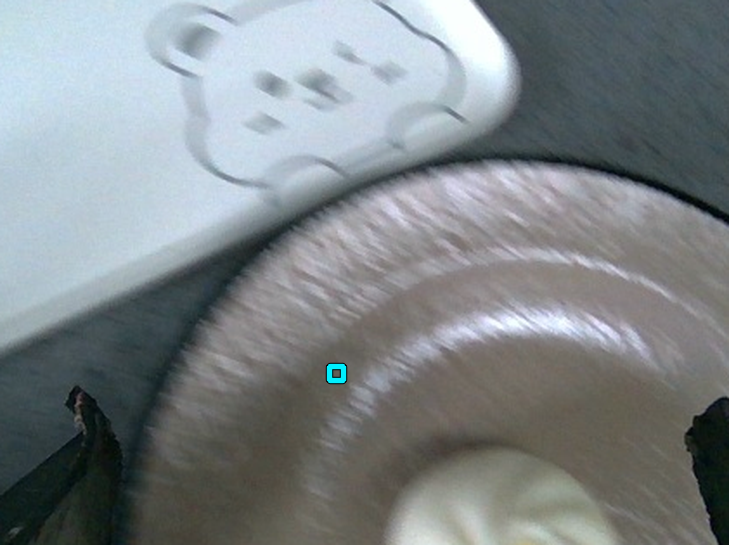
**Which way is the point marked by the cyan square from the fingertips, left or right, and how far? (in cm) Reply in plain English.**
Seen from the wrist camera, the point marked by the cyan square is offset from the fingertips by 0.8 centimeters left.

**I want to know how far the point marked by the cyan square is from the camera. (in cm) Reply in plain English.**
From the lens, the point marked by the cyan square is about 19.5 centimeters away.

